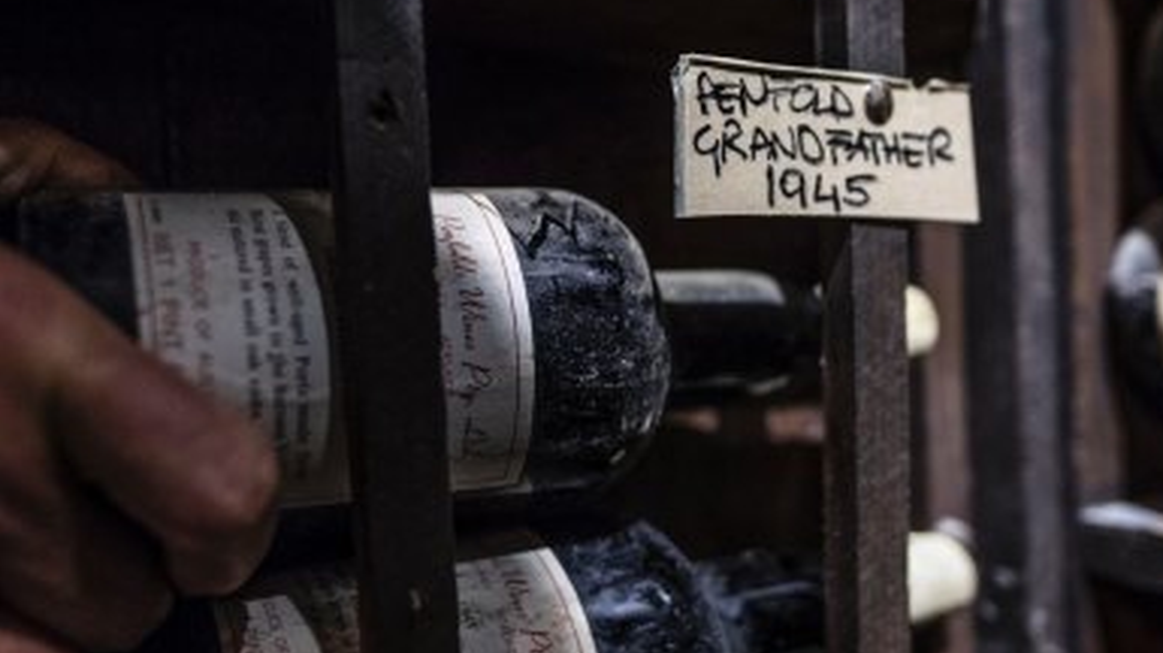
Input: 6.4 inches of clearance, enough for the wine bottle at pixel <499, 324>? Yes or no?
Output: yes
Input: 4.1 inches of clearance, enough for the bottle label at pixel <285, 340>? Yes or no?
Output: yes
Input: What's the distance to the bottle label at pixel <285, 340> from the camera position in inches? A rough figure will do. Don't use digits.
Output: fourteen inches
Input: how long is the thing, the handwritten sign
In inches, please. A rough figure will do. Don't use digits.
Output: three inches
